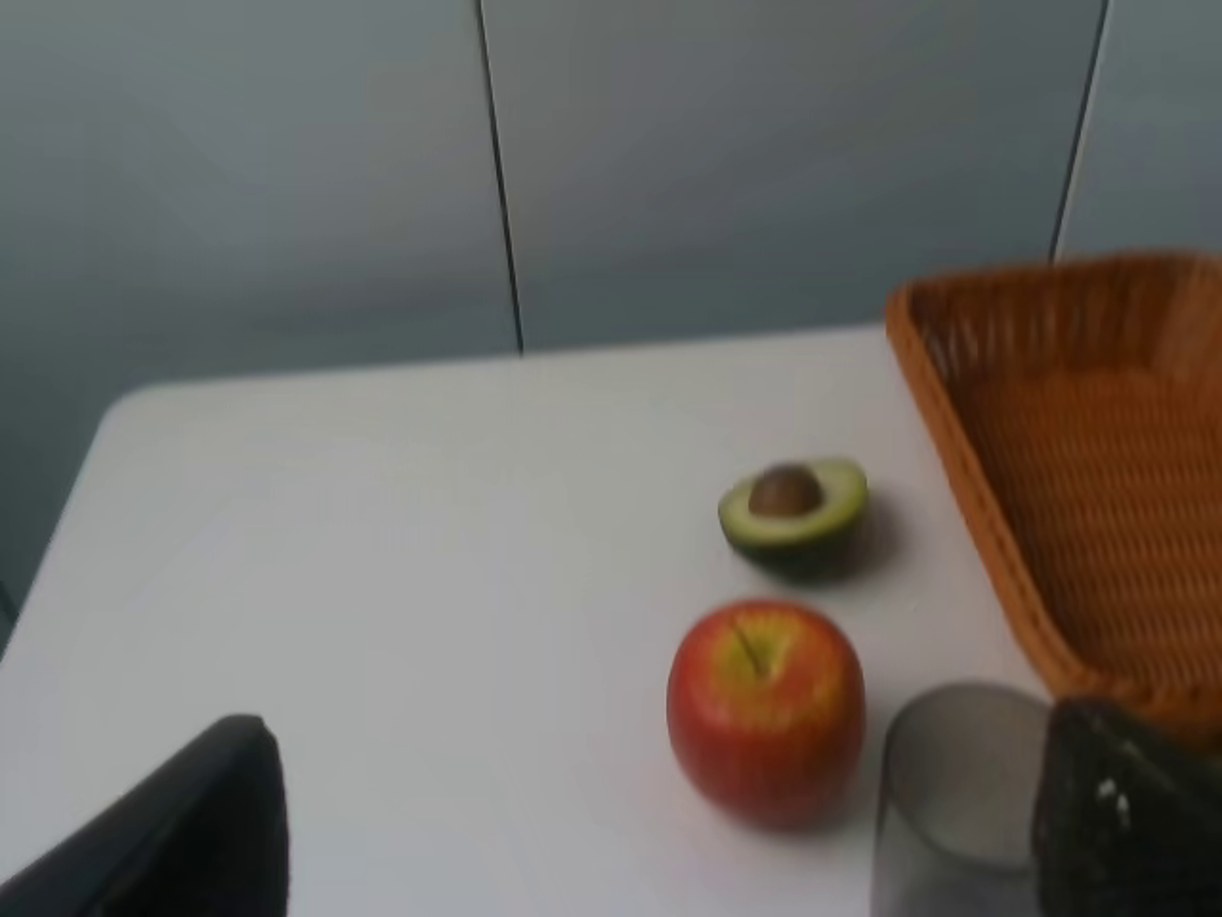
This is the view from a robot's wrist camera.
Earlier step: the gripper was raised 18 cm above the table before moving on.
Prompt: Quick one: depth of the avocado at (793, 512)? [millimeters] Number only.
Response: 541

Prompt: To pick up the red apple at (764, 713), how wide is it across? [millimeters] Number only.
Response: 75

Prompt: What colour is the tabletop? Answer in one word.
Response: White

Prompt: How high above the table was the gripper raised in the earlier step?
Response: The gripper was raised 18 cm above the table.

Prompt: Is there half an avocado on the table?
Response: Yes, there is half an avocado on the table.

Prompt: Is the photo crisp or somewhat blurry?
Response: The photo is somewhat blurry.

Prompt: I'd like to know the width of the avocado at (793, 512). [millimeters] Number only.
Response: 66

